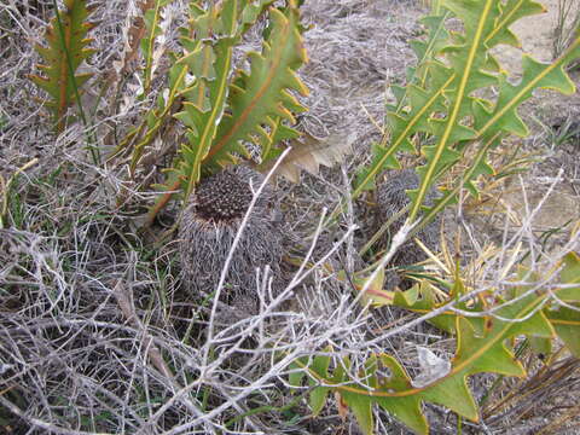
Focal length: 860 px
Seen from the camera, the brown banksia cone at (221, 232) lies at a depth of 0.707 metres.
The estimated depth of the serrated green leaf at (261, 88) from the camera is 0.695 metres.
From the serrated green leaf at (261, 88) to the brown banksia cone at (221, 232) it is 0.122 metres.
